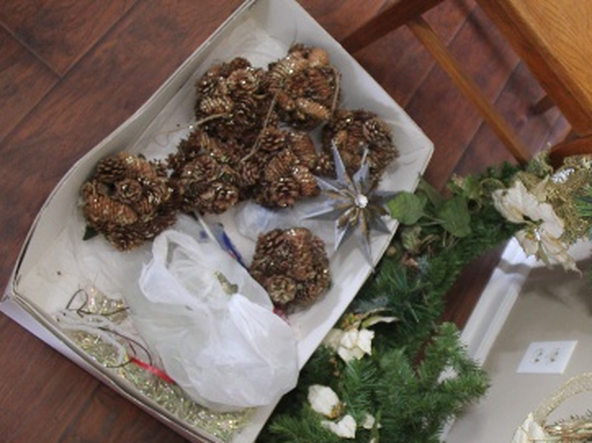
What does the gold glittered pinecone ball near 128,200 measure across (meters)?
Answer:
0.100 m
